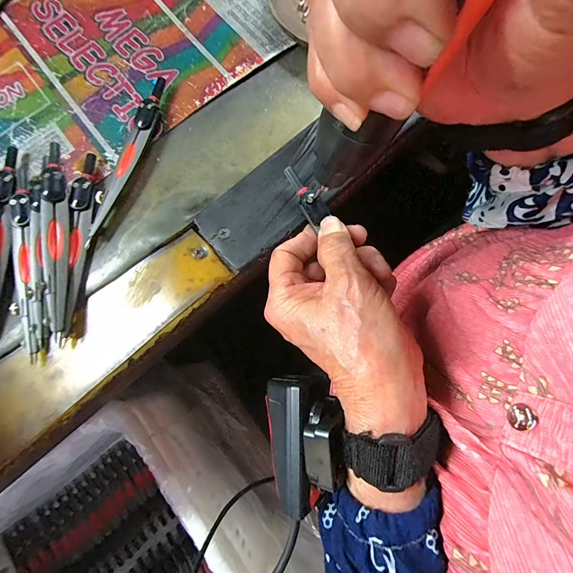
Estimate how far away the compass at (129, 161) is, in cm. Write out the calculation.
Opposite edges: (158, 78), (88, 247)
True size ≈ 12.8 cm
Size in the image = √((158 - 88)² + (247 - 78)²) = 183 px
Focal length ≈ 320 px
Distance from the camera = focal length × true size / size in the image = 320 × 12.8 / 183 = 22.4 cm
